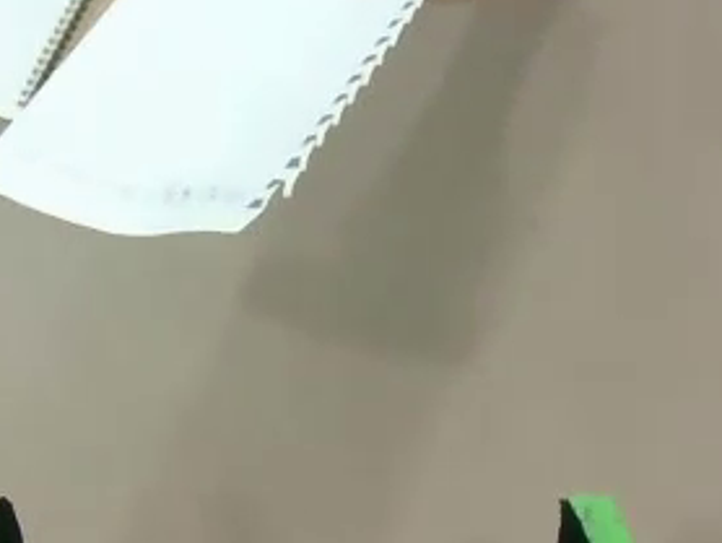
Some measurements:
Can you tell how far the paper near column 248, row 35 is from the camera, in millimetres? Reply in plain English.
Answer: Looking through the camera, the paper near column 248, row 35 is about 329 millimetres away.
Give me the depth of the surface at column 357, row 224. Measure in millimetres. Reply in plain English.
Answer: In camera coordinates, the surface at column 357, row 224 has a depth of 500 millimetres.
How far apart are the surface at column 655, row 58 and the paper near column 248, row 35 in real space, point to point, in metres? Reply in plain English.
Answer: The estimated distance from the paper near column 248, row 35 to the surface at column 655, row 58 is 0.240 metres.
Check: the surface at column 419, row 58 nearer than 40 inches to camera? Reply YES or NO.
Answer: YES.
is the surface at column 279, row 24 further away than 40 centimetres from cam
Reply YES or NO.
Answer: NO.
